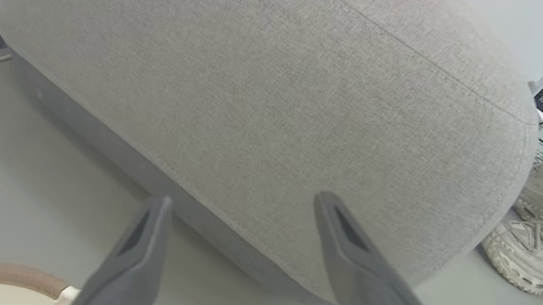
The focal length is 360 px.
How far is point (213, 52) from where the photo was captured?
0.294m

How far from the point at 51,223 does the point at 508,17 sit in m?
1.644

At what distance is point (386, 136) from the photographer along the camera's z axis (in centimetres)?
26.6

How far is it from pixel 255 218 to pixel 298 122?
103mm

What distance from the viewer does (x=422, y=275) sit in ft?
1.024

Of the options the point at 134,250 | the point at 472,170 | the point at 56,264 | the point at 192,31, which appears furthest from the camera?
the point at 56,264

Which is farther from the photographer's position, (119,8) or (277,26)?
(119,8)

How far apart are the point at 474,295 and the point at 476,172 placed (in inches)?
20.61

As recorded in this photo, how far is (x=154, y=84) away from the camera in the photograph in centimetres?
32.6

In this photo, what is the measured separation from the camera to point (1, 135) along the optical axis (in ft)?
1.449

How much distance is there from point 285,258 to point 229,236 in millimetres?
64

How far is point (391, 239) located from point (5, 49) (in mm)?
645

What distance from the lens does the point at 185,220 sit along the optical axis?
39.6 cm

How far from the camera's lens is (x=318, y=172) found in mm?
291

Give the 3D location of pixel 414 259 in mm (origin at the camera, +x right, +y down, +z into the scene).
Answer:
(119, 88, 298)

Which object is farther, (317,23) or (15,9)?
(15,9)

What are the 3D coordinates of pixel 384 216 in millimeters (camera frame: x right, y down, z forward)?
(89, 50, 284)

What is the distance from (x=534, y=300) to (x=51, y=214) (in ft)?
2.955

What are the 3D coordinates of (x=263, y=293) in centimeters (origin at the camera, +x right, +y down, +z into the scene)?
(-0.9, 18.4, 45.6)

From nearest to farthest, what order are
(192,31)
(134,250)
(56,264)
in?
(134,250), (192,31), (56,264)

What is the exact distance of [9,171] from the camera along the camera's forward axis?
16.10 inches

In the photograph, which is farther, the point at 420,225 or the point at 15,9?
the point at 15,9

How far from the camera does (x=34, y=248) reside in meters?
0.355
